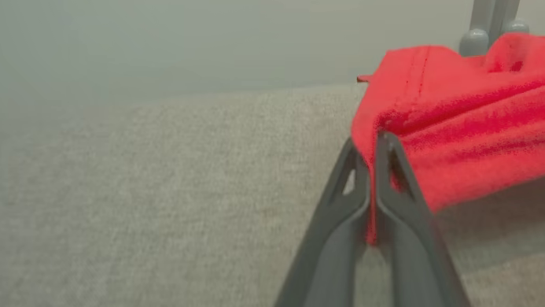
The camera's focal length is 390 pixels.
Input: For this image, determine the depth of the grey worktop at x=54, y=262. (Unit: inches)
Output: 6 in.
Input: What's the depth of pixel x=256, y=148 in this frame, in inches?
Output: 7 in.
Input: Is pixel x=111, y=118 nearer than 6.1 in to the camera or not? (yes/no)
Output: No.
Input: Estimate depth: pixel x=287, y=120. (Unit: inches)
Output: 8 in.
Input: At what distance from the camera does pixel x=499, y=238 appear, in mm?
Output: 123 mm.
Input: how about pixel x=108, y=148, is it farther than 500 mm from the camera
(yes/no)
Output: No.
